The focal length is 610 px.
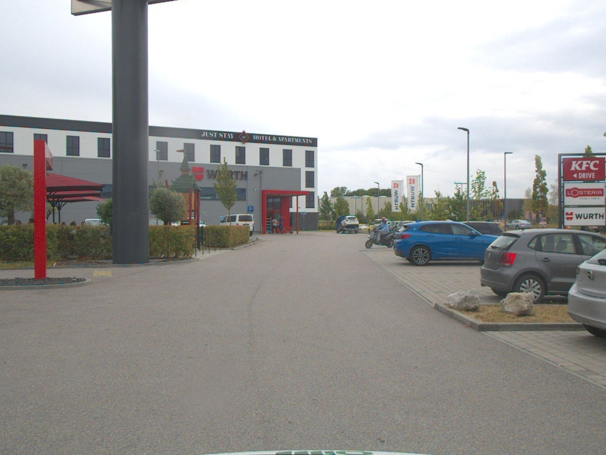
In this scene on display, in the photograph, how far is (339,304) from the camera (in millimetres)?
11861

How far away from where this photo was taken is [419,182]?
7319cm

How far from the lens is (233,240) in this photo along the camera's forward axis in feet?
106

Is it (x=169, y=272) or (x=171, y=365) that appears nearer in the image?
(x=171, y=365)

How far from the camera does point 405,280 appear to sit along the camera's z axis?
16.6m

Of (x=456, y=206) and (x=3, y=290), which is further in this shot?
(x=456, y=206)

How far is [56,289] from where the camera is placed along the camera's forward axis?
13.6 metres

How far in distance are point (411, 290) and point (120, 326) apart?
7.32 metres

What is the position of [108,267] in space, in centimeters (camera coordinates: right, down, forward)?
(-606, 119, 1898)

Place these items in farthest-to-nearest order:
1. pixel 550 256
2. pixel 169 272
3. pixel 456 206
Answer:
1. pixel 456 206
2. pixel 169 272
3. pixel 550 256

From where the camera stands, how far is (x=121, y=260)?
20.5m

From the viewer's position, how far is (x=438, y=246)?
71.6 feet

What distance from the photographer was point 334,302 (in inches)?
478

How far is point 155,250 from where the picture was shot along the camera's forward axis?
22.6 m

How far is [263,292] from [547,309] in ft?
19.5

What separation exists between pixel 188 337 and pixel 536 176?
56.4 metres

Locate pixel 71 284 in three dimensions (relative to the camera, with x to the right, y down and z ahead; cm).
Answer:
(-531, 125, 1394)

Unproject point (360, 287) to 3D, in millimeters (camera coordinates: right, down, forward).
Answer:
(1366, 1375, 14636)

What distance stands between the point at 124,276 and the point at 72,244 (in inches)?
240

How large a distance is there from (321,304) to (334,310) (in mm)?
827

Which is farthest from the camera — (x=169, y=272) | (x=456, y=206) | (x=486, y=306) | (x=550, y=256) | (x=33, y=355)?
(x=456, y=206)

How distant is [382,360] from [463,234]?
1676 centimetres

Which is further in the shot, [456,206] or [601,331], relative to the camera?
[456,206]
